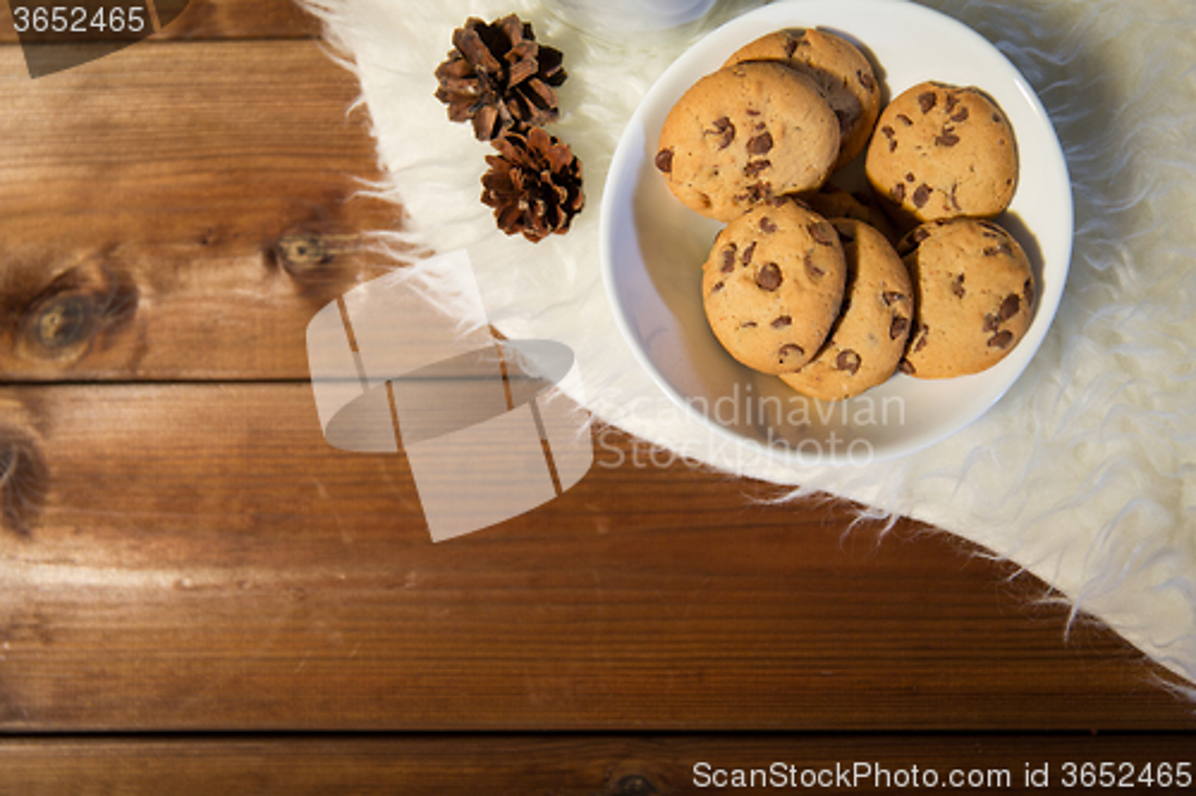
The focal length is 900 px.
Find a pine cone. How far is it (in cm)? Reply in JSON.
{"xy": [498, 77], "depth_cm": 35.7}
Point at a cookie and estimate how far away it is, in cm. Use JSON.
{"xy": [747, 139], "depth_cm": 30.1}
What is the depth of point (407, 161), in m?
0.387
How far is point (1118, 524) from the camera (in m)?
0.371
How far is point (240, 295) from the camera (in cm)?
39.4
